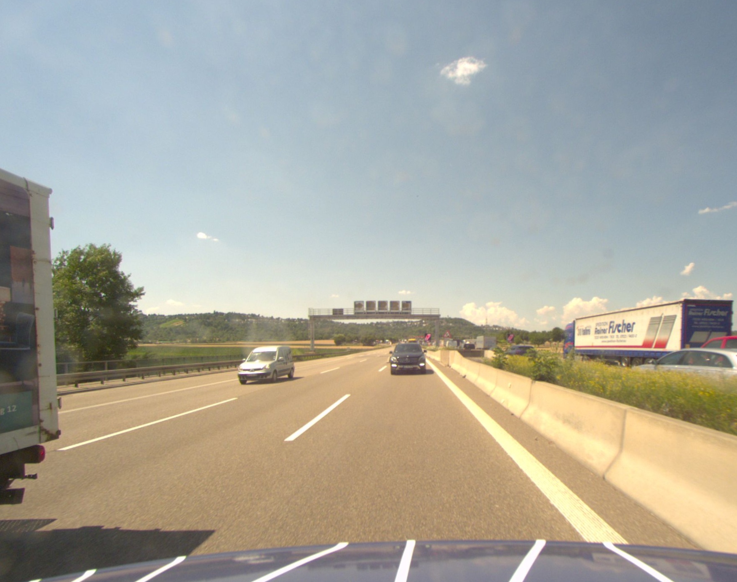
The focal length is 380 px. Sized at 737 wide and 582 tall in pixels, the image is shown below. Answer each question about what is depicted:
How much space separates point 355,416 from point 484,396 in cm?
439

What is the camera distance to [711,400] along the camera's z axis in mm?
3935

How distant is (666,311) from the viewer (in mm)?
19836

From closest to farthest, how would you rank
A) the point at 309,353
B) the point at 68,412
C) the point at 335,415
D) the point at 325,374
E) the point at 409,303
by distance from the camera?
the point at 68,412 → the point at 335,415 → the point at 325,374 → the point at 309,353 → the point at 409,303

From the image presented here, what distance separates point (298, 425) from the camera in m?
8.30

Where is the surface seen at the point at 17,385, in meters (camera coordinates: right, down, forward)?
(-2.82, 0.80, 3.38)

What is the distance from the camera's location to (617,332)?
24723mm

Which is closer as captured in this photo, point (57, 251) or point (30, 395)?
point (30, 395)

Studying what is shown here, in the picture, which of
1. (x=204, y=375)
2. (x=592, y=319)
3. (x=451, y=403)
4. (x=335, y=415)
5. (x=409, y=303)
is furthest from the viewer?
(x=409, y=303)

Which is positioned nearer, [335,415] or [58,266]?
[58,266]

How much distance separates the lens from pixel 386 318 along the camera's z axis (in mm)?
61801

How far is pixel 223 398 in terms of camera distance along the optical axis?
13704mm

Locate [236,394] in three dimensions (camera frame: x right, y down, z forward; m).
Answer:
(-4.87, 3.95, 14.67)

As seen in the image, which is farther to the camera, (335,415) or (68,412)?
(335,415)

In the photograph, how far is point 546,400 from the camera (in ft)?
19.8

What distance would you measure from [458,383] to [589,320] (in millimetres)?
19876

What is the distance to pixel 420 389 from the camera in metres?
13.6

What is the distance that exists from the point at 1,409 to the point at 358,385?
13453 millimetres

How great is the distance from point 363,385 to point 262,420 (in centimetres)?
738

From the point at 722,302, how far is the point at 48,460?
2471 centimetres

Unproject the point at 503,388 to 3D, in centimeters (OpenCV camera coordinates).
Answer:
(356, 252, 939)

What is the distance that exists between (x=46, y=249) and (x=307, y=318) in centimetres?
5876

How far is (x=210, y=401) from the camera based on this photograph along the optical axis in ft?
42.3
